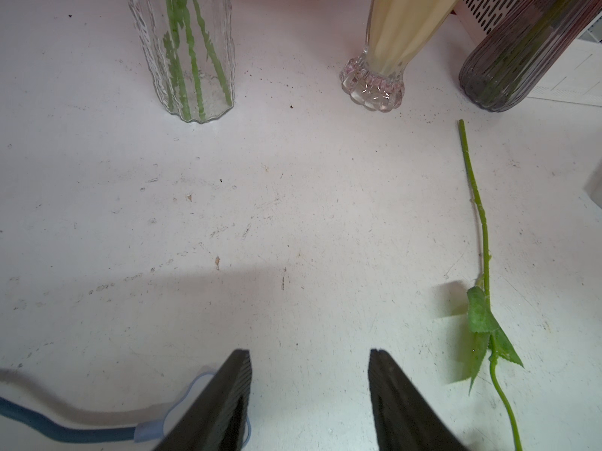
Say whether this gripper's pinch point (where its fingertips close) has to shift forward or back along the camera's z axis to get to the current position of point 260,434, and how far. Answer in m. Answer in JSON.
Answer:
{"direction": "forward", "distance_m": 0.073}

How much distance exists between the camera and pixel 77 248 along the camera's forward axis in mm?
193

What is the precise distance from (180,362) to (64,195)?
156mm

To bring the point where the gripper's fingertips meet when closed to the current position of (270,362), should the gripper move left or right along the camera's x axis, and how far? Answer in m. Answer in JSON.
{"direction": "left", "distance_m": 0.025}

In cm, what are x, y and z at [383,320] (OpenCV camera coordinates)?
(7.1, 7.6, 21.6)

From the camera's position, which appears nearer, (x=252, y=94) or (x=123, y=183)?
(x=123, y=183)

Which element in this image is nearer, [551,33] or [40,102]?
[40,102]

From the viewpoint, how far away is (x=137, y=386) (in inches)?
6.57

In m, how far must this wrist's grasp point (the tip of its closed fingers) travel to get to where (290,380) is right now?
0.105

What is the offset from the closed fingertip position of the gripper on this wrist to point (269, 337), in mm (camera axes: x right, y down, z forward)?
(-26, 30, 97)

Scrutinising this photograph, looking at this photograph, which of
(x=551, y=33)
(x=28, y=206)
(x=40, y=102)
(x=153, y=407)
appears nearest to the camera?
(x=153, y=407)

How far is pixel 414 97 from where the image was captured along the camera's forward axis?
35.8 cm

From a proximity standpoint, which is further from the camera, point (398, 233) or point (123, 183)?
point (398, 233)

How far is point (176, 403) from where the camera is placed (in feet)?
0.543

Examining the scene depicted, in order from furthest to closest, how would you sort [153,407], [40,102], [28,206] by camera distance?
[40,102], [28,206], [153,407]

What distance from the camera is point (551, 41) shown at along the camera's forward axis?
30.7 cm

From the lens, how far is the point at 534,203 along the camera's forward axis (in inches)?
12.49

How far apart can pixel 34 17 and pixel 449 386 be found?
533 millimetres

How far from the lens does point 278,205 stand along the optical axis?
241mm

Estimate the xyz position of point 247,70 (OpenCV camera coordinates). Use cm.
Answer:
(-6.6, -17.8, 30.9)

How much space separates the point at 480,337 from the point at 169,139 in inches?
12.77

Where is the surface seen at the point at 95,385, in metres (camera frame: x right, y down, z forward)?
(-0.128, 0.094, 0.163)

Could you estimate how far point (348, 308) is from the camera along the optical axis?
21.4 cm

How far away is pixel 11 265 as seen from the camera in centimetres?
18.0

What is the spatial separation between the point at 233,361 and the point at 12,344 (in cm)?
17.7

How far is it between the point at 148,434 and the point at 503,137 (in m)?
0.501

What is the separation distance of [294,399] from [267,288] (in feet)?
0.251
